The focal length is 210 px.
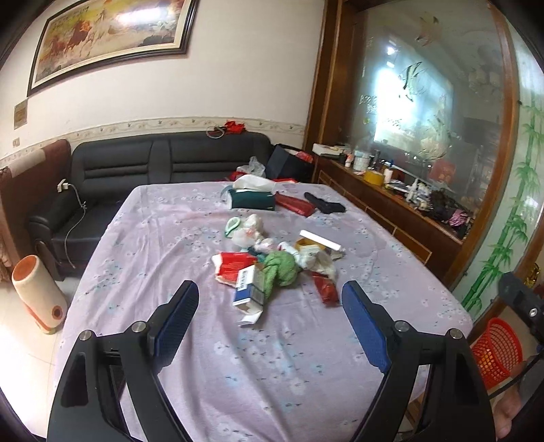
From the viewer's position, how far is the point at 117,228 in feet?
1.550

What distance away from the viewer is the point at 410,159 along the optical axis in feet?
2.811

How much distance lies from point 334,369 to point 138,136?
1.898 m

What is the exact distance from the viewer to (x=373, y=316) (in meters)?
0.078

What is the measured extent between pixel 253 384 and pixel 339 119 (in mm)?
1615

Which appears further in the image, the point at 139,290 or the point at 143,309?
the point at 139,290

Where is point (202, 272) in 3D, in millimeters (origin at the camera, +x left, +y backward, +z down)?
(141, -408, 95)

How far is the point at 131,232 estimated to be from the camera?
0.472 metres

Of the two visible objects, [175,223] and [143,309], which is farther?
[175,223]

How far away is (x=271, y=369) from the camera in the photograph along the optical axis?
0.251 m

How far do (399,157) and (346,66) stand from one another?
0.859 metres

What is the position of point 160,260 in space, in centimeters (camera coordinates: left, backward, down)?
(24.1, -40.7, 7.6)

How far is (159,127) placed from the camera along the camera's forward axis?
4.823ft

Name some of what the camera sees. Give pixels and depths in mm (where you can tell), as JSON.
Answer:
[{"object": "red basket", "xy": [496, 354]}, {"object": "table", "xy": [272, 374], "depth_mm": 245}]

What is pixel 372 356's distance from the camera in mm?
68

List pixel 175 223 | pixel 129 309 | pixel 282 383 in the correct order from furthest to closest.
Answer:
pixel 175 223 → pixel 129 309 → pixel 282 383

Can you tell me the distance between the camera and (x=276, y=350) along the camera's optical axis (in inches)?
11.07

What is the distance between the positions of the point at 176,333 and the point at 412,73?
1331 mm
